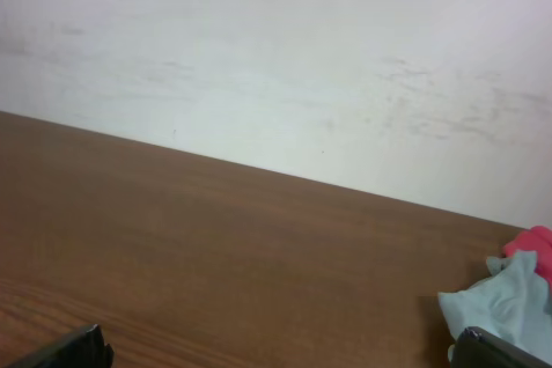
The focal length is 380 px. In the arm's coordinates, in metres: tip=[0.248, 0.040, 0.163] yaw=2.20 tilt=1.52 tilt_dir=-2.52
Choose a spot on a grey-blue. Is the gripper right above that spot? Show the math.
Grey-blue: at (508, 318)
Spot straight below the gripper: below the picture
Offset right in the picture ~ 0.226 m
Offset up in the picture ~ 0.185 m
Picture right, in the arm's axes = (cos(yaw), sin(yaw)) = (cos(2.20), sin(2.20)) = (-0.589, 0.808)
Picture up, in the arm's axes = (-sin(yaw), cos(yaw)) = (-0.808, -0.589)
Move = offset right * picture right + offset up * picture up = 0.226 * (-0.589, 0.808) + 0.185 * (-0.808, -0.589) = (-0.283, 0.074) m
Target = tip + move = (0.248, 0.040) + (-0.283, 0.074) = (-0.035, 0.114) m
Distance to move = sqrt((-0.283)**2 + 0.074**2) = 0.293 m
Lined up (within 0.02 m)? 0.293 >= 0.02, so no
